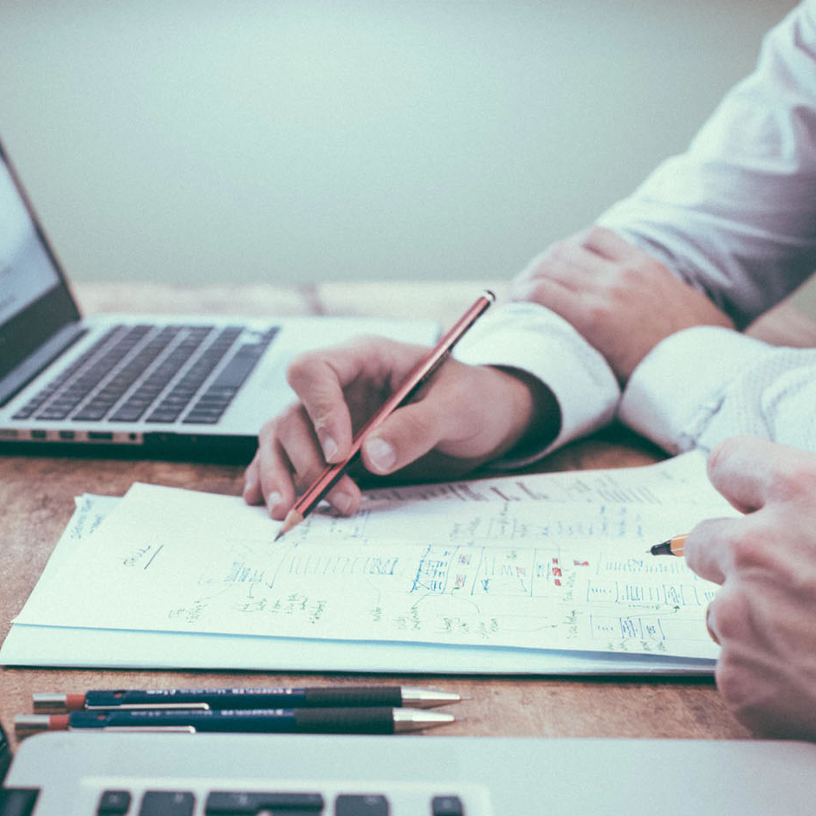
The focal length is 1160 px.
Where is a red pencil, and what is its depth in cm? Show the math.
Pixel: (385, 411)
Edge pixels: (274, 539), (492, 294)
Span in pixels = √((492 − 274)² + (539 − 294)²) = 328 px
Actual span ≈ 14.7 cm
Depth = focal length × actual span ÷ span in pixels = 1160 × 14.7 ÷ 328 = 52.0 cm
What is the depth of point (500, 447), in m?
0.563
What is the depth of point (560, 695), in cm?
39.3
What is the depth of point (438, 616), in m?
0.420
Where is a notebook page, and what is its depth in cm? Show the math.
Pixel: (405, 566)
Edge pixels: (35, 591), (709, 585)
Span in pixels = √((709 − 35)² + (591 − 585)²) = 674 px
Actual span ≈ 26.2 cm
Depth = focal length × actual span ÷ span in pixels = 1160 × 26.2 ÷ 674 = 45.1 cm
